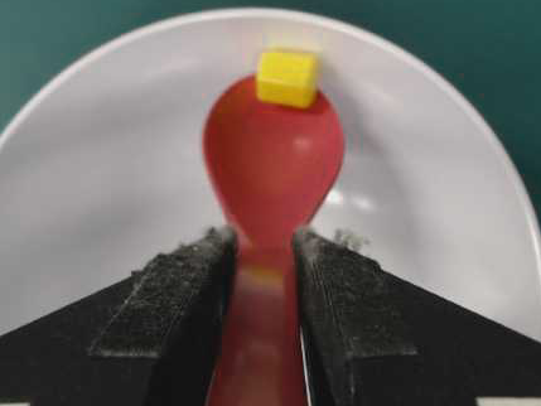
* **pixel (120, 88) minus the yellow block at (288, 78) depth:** 3.8 centimeters
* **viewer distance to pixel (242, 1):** 30.2 centimeters
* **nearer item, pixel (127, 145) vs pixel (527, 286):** Pixel (527, 286)
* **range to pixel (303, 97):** 19.9 centimeters
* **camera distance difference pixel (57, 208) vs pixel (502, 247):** 3.2 centimeters
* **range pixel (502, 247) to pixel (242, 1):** 14.4 centimeters
